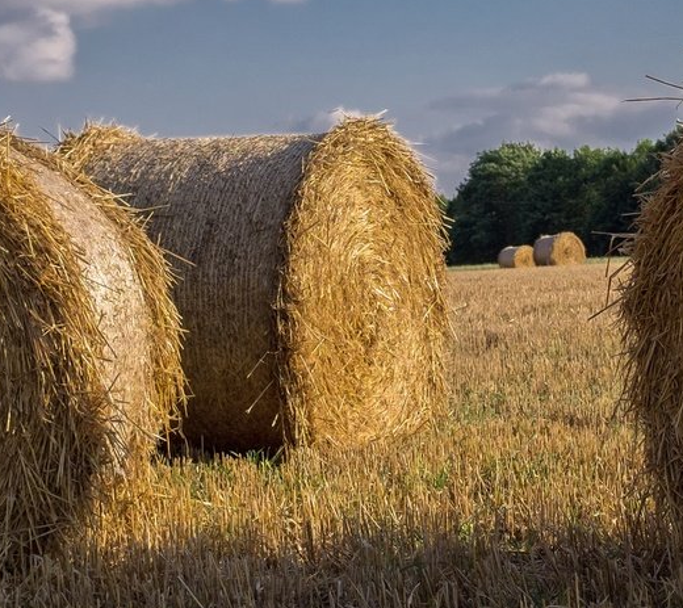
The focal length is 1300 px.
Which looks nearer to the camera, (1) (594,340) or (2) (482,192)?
(1) (594,340)

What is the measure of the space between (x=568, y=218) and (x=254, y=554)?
48.6 meters

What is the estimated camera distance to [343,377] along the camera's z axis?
8.85 meters

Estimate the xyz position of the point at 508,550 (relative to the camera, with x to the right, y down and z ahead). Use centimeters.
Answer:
(73, 108, 574)

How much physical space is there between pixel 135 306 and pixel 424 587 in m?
2.44

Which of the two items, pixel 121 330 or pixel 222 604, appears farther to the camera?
pixel 121 330

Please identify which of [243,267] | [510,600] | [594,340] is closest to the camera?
[510,600]

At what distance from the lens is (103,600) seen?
5.45 m

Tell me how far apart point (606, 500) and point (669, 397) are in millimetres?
1012

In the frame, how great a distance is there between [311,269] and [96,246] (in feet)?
6.69

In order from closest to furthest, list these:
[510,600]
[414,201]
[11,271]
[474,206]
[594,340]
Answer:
[510,600]
[11,271]
[414,201]
[594,340]
[474,206]

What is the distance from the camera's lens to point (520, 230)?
2137 inches

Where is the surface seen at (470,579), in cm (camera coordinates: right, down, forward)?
(52, 110, 523)

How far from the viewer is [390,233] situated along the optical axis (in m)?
9.43

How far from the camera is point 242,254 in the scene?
8.16 meters

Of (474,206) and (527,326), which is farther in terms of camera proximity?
(474,206)

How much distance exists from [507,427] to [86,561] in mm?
3560

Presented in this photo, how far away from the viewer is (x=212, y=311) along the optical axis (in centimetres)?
819

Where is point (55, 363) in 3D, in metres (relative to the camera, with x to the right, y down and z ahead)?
(-1.34, 0.28, 6.15)

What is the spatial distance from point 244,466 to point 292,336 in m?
0.86

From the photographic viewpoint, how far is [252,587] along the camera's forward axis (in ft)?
17.3

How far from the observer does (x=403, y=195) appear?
955cm

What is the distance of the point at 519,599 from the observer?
5.00 metres
